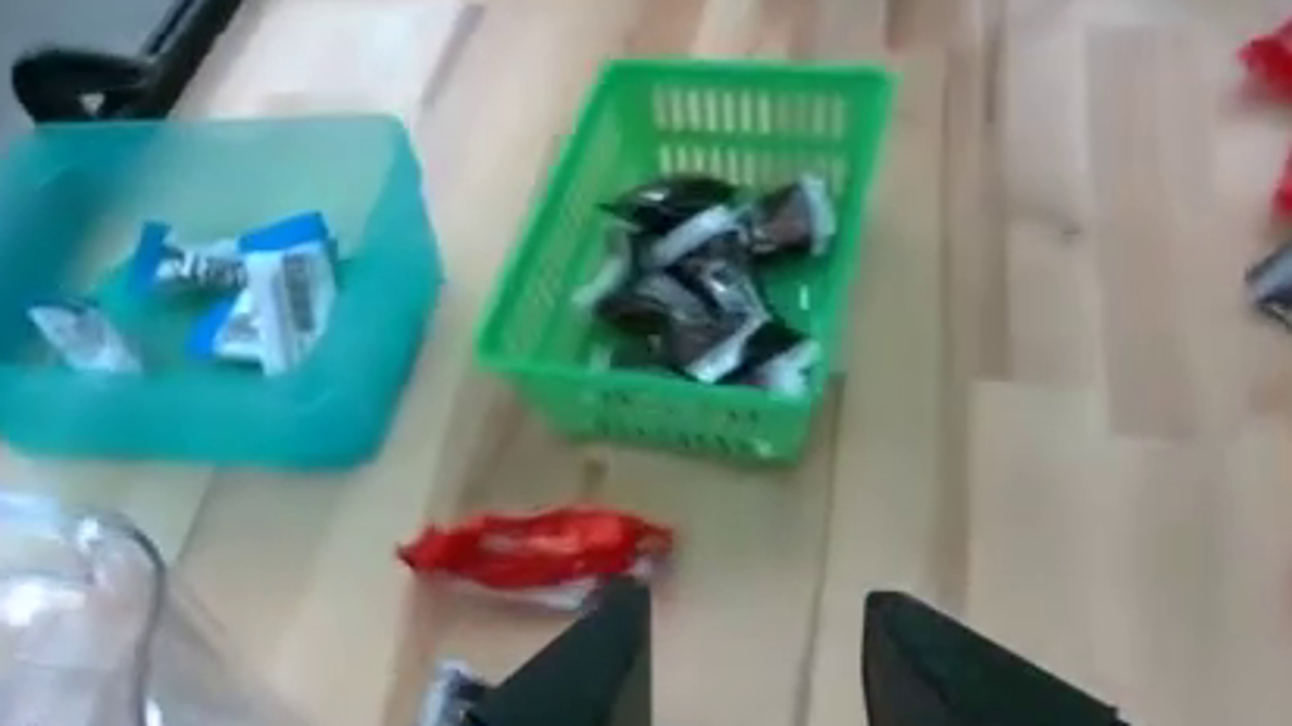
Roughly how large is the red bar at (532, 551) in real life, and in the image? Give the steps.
True size ≈ 8.5 cm
Edges: (402, 561), (670, 541)
Size in pixels = √((670 − 402)² + (561 − 541)²) = 269 px
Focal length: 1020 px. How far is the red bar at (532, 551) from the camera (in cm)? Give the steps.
Distance from the camera = focal length × true size ÷ size in pixels = 1020 × 8.5 ÷ 269 = 32.2 cm
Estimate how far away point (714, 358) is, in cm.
34.5
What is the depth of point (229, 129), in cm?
39.5
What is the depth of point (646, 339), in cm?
36.9
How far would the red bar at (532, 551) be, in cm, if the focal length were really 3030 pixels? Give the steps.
Distance from the camera = focal length × true size ÷ size in pixels = 3030 × 8.5 ÷ 269 = 95.7 cm
